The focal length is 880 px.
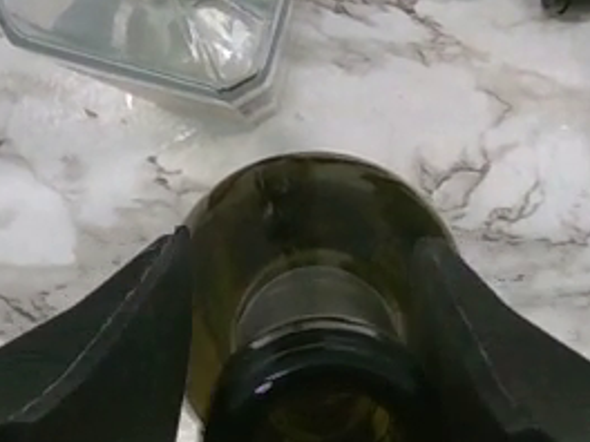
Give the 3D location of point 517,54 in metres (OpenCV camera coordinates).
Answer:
(0.099, -0.074, 0.381)

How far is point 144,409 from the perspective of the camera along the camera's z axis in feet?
0.399

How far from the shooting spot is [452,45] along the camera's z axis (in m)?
0.381

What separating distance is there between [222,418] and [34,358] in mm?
21

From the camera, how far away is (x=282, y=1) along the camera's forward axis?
19.6 centimetres

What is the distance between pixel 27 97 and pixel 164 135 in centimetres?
6.1

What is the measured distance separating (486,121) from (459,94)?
0.055 ft

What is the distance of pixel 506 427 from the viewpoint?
77mm

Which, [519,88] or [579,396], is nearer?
[579,396]

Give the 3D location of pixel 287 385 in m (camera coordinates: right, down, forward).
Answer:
(-0.001, 0.017, 0.096)

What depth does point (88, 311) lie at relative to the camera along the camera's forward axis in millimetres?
111

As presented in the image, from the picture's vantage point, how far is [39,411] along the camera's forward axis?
0.081m

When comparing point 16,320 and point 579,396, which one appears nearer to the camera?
point 579,396

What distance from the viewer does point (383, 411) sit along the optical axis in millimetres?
98

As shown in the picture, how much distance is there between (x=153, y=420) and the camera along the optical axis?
0.129 metres

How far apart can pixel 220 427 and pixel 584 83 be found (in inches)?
12.86

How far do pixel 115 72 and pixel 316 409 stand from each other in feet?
0.392

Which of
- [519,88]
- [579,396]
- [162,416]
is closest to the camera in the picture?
[579,396]

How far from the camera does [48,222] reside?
38.6 centimetres

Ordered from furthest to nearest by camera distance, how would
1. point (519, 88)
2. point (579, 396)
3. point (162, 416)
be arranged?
1. point (519, 88)
2. point (162, 416)
3. point (579, 396)

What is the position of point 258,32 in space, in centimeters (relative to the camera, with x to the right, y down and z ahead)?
(-0.8, -4.2, 19.2)

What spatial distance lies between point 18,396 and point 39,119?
31.6 centimetres
